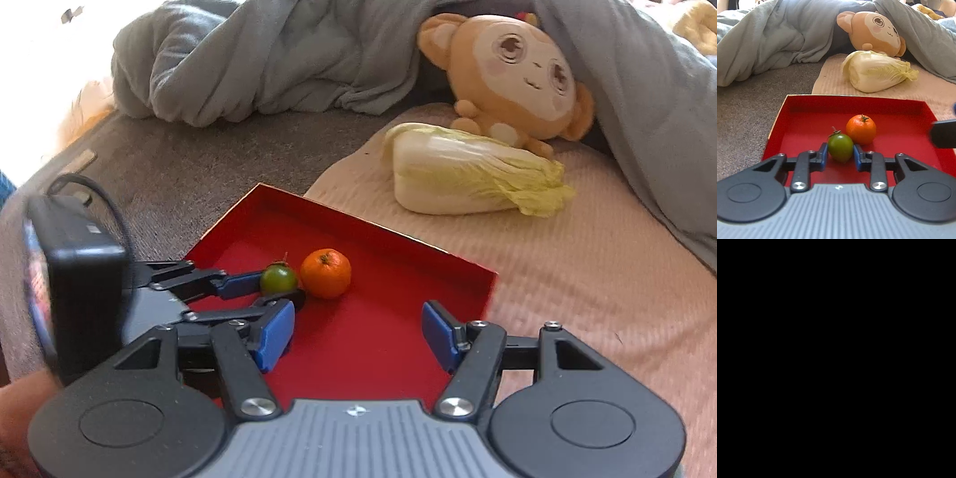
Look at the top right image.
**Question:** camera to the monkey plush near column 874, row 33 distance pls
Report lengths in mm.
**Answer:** 290

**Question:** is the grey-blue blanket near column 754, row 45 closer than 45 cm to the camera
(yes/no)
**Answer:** Yes

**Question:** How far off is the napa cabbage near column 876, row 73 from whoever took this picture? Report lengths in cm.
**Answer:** 23.9

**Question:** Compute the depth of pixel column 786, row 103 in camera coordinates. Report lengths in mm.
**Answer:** 193

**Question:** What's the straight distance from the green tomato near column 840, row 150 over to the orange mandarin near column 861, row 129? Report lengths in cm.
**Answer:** 3.8

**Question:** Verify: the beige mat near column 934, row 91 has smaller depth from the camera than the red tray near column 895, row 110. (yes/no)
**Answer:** No

